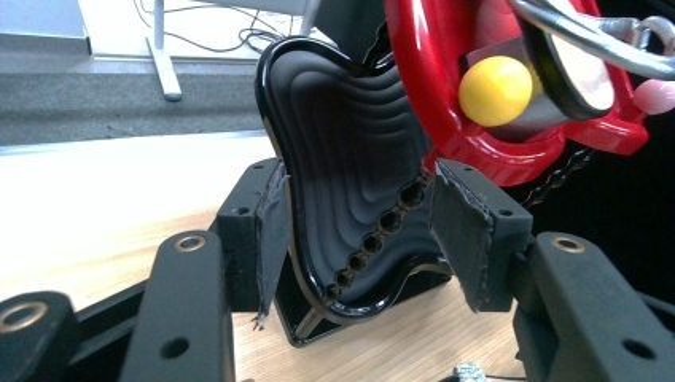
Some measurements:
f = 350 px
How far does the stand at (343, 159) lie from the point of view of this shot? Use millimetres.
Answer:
381 millimetres.
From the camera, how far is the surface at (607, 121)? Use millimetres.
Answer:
264 millimetres.
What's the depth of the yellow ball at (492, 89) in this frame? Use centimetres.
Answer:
15.3 centimetres.
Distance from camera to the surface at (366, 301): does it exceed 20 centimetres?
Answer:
Yes.
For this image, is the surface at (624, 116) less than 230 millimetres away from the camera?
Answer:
No.
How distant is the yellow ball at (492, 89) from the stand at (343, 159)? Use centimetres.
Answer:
23.7 centimetres.
